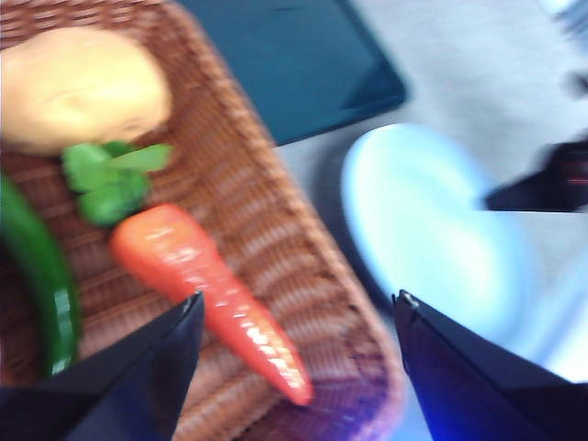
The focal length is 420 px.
Q: Using clock directions with 12 straight ahead, is the rounded yellow-brown potato nearer 3 o'clock or 9 o'clock for someone behind the camera facing the same way?
A: 9 o'clock
Q: If horizontal pixel positions are counted from the image's right edge, is the rounded yellow-brown potato's value smaller or larger than the gripper's?
A: larger
